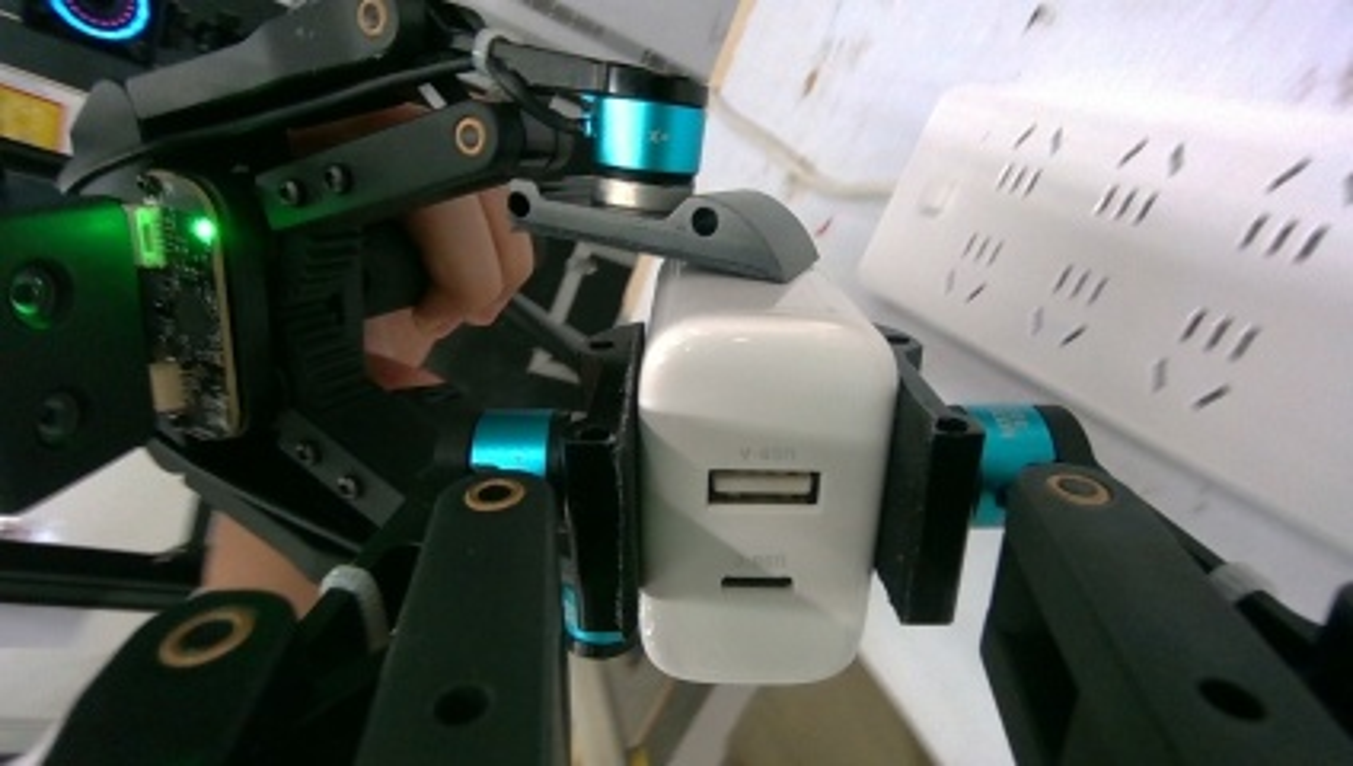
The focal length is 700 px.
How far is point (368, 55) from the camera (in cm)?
10.4
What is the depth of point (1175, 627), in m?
0.054
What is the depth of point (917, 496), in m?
0.085
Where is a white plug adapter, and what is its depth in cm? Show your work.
Position in the image: (767, 381)
Opposite edges: (642, 470), (881, 481)
Span in the image = √((881 - 642)² + (481 - 470)²) = 239 px
True span ≈ 3.1 cm
Depth = focal length × true span / span in the image = 700 × 3.1 / 239 = 9.1 cm
